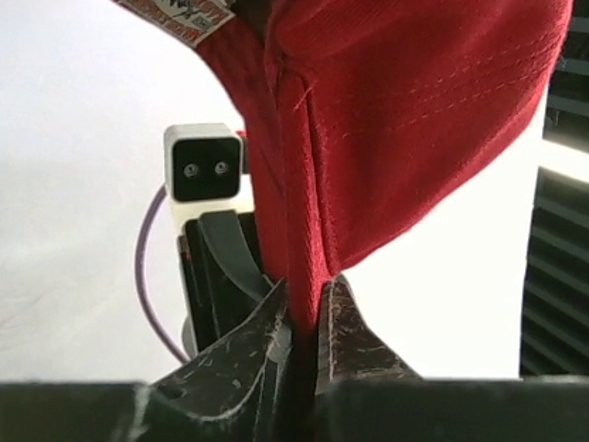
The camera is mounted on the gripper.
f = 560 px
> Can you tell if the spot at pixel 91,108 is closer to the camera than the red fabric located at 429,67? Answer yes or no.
no
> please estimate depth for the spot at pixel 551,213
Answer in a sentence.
In camera coordinates, the spot at pixel 551,213 has a depth of 2.361 m.
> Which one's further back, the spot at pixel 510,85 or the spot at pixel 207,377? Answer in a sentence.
Seen from the camera, of the spot at pixel 510,85 and the spot at pixel 207,377 the further one is the spot at pixel 510,85.
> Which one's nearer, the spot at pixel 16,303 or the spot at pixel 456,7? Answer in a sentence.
Between the spot at pixel 16,303 and the spot at pixel 456,7, the one more in the foreground is the spot at pixel 456,7.
